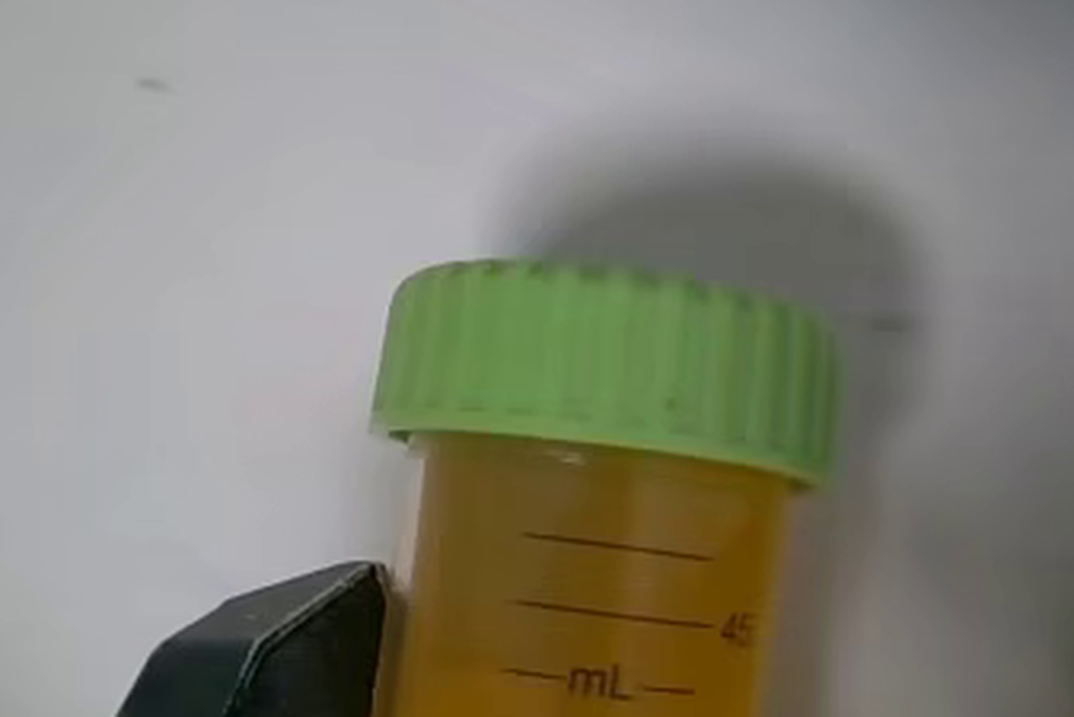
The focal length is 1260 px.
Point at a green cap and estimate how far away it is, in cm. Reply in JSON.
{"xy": [603, 368], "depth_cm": 9.0}
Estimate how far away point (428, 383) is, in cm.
9.3
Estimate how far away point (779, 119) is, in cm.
11.8
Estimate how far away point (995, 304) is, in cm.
11.4
